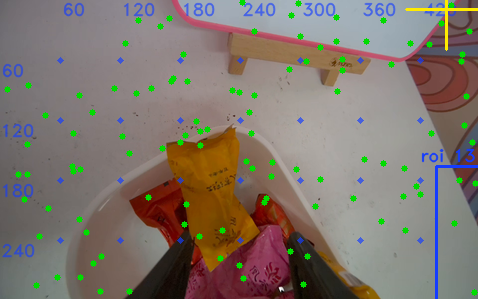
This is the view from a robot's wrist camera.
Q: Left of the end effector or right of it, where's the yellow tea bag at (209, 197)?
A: Left
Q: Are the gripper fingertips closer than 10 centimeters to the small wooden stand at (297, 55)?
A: No
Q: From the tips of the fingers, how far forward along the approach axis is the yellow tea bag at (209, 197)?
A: 3.1 centimeters
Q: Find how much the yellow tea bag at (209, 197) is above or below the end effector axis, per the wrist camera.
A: 0.3 centimeters up
